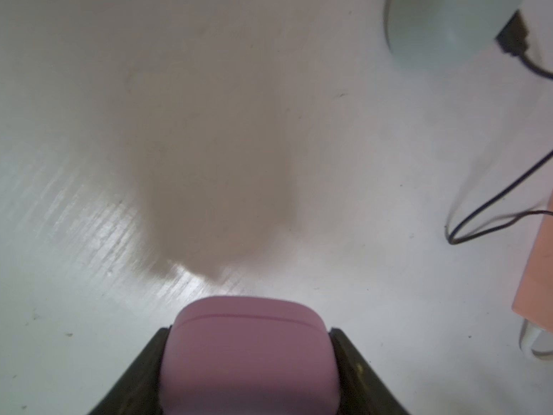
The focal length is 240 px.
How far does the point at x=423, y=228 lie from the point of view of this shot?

161 mm

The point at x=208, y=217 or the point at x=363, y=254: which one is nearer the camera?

the point at x=208, y=217

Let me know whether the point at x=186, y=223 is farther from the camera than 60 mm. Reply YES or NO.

YES

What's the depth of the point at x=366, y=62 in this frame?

112 mm

